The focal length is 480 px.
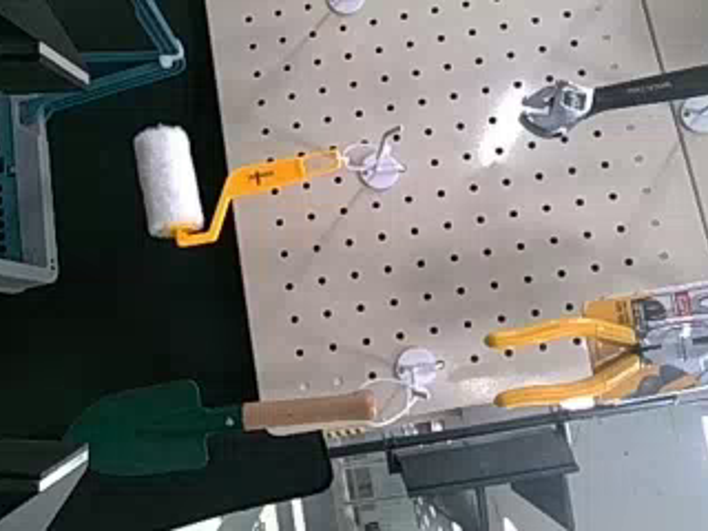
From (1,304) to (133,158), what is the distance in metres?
0.18

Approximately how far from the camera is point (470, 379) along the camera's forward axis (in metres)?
0.41

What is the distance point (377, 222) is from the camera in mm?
423

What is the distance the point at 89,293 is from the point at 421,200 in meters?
0.31

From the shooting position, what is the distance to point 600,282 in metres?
0.42

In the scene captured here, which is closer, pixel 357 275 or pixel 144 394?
pixel 144 394

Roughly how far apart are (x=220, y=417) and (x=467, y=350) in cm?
20.9

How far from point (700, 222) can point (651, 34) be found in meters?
0.17

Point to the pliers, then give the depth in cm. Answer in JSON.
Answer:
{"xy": [565, 332], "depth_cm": 32.2}

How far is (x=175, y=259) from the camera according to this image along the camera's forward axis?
42.9cm

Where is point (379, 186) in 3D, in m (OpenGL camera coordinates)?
(0.022, 0.069, -0.424)

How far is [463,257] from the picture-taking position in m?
0.42

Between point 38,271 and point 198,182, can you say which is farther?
point 198,182

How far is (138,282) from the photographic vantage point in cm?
42.6

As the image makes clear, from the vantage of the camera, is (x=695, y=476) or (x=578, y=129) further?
(x=695, y=476)

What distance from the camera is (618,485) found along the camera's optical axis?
6.528 feet

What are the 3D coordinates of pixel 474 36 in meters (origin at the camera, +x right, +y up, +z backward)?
(0.110, 0.210, -0.445)

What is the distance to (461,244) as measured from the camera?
0.42m
